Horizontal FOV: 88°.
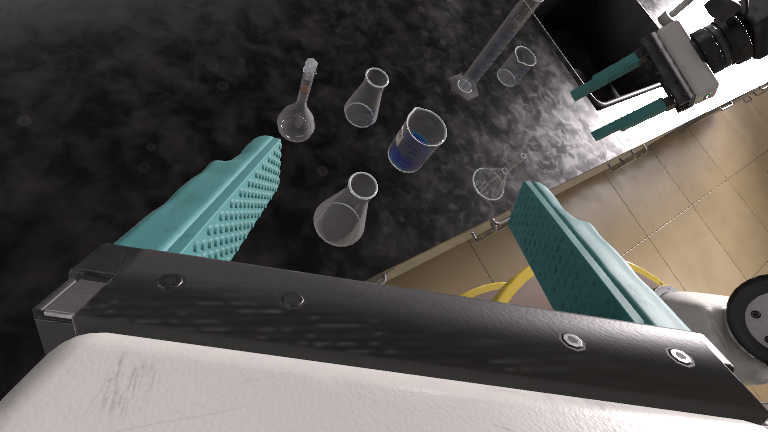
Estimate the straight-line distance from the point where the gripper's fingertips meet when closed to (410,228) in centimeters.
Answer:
50.4

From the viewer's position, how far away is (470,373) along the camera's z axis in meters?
0.061

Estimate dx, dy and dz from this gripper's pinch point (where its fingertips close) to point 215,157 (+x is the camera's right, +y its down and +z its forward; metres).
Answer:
(-0.268, -0.076, 0.430)

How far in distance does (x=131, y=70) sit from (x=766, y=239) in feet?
11.232

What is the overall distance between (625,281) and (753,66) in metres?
1.942

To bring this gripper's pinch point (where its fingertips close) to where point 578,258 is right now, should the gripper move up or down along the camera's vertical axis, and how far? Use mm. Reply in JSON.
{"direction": "down", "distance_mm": 29}

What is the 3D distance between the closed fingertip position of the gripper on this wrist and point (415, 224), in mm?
510

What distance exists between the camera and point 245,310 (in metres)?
0.064

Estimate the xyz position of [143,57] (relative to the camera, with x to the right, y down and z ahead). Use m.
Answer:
(-0.387, -0.255, 0.639)

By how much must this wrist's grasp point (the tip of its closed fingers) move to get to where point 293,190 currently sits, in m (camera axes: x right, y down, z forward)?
(-0.153, -0.026, 0.453)

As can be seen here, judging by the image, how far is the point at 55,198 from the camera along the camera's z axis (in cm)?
51.9

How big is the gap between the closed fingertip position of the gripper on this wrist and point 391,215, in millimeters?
498

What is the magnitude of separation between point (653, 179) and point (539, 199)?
2687mm

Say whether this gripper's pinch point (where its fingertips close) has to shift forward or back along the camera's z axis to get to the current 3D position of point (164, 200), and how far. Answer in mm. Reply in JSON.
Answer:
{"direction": "forward", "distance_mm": 379}

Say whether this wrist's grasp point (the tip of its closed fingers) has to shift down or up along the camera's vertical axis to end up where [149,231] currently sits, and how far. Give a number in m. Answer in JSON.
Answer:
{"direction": "down", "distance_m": 0.019}

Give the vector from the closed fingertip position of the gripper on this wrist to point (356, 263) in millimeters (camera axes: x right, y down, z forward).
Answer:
(-51, 90, 442)

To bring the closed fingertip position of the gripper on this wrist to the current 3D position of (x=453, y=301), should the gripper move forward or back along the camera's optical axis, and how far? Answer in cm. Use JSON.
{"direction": "back", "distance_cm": 10.9}

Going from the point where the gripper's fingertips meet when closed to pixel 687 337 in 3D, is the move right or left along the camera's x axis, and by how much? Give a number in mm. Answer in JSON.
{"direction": "right", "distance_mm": 53}

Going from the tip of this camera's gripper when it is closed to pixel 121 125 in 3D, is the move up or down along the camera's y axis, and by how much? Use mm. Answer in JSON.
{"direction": "up", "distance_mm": 118}

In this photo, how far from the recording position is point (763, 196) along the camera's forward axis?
2710 mm
